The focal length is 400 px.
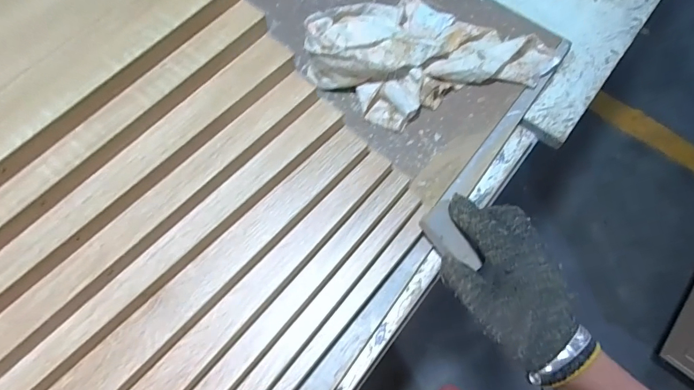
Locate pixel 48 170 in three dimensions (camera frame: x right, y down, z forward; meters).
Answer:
(-0.188, -0.015, 0.269)

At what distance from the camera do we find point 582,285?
1.196 m

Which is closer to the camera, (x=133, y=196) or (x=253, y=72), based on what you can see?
(x=133, y=196)

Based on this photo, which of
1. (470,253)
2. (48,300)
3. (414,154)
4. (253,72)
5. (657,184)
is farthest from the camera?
(657,184)

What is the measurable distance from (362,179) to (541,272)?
16.3 centimetres

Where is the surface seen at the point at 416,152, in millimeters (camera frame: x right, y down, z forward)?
(74, -44, 418)

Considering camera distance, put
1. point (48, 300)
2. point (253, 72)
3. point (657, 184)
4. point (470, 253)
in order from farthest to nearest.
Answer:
point (657, 184)
point (470, 253)
point (253, 72)
point (48, 300)

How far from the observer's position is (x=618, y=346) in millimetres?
1131

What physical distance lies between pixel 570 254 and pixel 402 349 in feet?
1.997

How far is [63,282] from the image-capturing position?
0.272m

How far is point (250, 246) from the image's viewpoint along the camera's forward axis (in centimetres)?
30.8

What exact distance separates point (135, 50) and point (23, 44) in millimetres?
77

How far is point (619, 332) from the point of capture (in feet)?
3.693

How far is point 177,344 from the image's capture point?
0.976ft

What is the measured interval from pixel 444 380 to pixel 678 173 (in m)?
1.057

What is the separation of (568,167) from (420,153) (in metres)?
1.174

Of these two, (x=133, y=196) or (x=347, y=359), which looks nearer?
(x=133, y=196)

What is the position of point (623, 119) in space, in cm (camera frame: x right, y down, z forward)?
(104.7, -28.6, 144.9)

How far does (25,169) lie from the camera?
266 millimetres

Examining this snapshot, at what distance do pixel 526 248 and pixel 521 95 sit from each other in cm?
20.9

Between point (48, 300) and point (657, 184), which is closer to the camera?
point (48, 300)

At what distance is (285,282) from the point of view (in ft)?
1.032

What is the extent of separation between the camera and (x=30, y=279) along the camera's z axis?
26.7 centimetres
